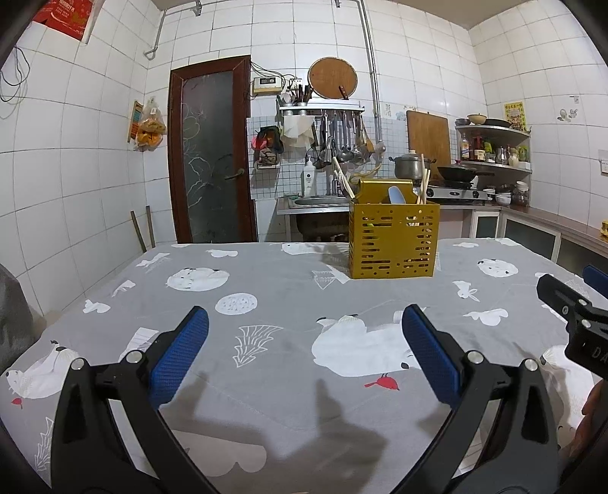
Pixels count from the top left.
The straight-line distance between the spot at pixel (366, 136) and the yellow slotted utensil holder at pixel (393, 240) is 141 cm.
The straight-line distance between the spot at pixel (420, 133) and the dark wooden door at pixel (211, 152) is 161 cm.
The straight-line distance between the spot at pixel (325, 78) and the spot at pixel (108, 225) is 177 cm.
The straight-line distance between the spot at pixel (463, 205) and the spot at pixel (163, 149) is 210 cm.
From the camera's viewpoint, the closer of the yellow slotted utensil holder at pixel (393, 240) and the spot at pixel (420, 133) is the yellow slotted utensil holder at pixel (393, 240).
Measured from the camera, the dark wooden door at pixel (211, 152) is 152 cm away.
